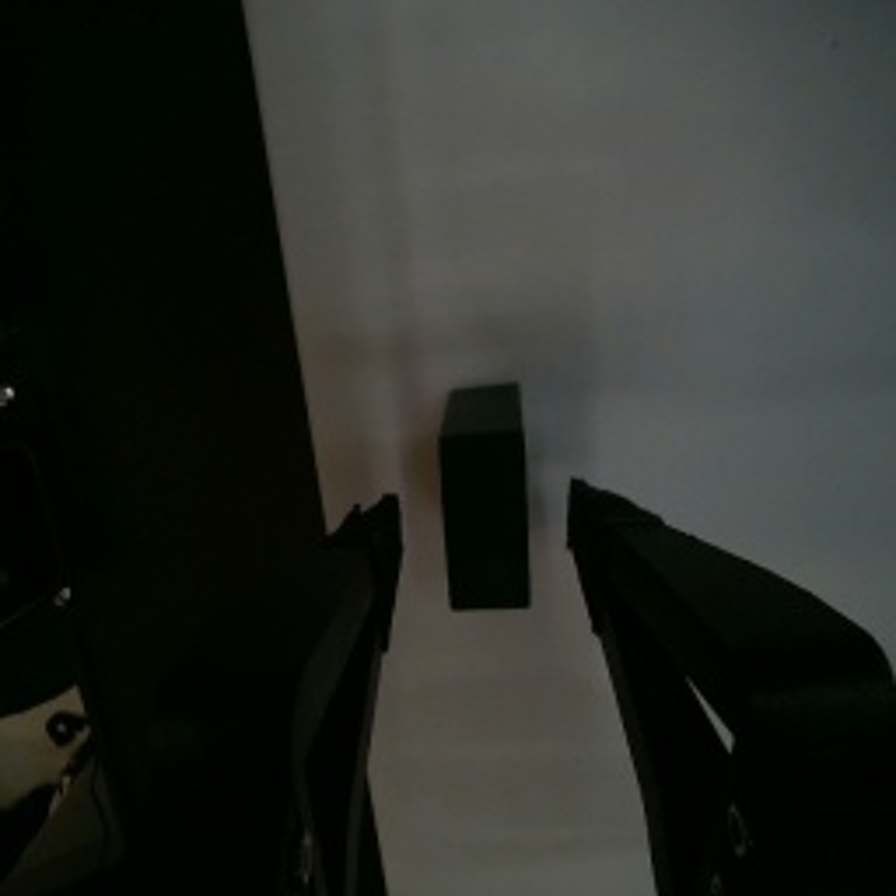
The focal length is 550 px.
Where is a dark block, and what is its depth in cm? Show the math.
Position in the image: (481, 442)
Edge pixels: (442, 497), (526, 497)
Size in pixels = 526 - 442 = 84 px
Physical size ~ 2.1 cm
Distance = focal length * physical size / size in pixels = 550 * 2.1 / 84 = 13.8 cm
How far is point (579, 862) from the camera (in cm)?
20.6
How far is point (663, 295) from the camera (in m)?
0.149
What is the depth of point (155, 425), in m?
0.172
